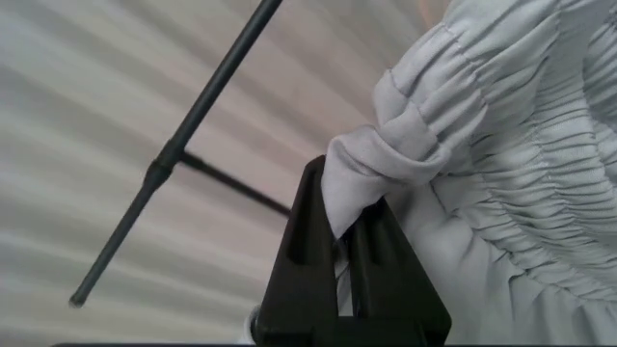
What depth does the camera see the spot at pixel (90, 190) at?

1085 mm.

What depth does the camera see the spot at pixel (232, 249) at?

1387 mm.

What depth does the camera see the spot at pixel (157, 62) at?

1005 mm.

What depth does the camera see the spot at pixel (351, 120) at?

1330 mm.

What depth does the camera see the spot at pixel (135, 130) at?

1066 mm.

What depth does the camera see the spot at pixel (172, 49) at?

1002 mm.

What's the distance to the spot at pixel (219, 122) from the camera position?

1148 mm.

